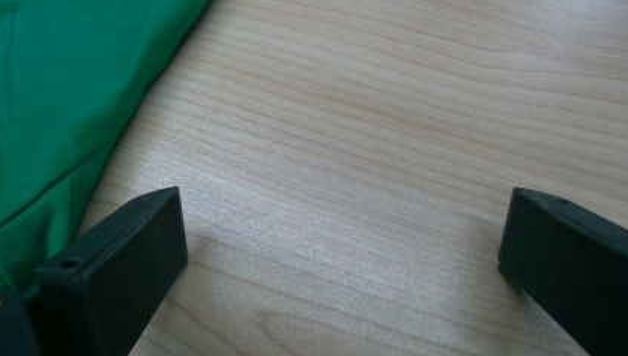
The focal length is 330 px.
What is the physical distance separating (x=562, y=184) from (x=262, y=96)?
0.108m

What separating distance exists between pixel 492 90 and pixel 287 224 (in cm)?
9.3

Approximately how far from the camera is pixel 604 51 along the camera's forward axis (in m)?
0.134

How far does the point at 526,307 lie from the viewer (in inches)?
3.52

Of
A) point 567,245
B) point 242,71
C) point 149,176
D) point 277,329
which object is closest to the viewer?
point 567,245

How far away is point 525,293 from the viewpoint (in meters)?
0.091

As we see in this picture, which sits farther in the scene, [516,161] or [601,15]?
[601,15]

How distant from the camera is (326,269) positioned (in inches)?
3.72

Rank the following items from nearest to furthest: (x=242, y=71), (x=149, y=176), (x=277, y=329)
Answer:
(x=277, y=329) < (x=149, y=176) < (x=242, y=71)

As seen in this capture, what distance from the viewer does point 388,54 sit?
134mm

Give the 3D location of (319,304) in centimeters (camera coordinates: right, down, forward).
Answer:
(0.1, 3.5, 9.0)

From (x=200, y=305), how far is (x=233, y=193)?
0.035 meters

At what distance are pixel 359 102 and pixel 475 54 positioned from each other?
0.055m

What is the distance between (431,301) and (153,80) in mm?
125

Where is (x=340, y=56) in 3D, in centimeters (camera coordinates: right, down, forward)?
(1.1, -5.0, 13.3)

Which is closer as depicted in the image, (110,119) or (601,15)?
(110,119)

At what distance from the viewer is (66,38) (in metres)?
0.116

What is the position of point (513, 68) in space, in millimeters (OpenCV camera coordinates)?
(80, -44, 130)

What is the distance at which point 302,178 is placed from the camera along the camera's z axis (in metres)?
0.108

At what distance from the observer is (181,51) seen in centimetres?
13.5

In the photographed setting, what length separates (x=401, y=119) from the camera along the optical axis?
4.68 inches

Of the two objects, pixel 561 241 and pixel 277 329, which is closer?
pixel 561 241

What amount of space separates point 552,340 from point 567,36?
4.89 inches
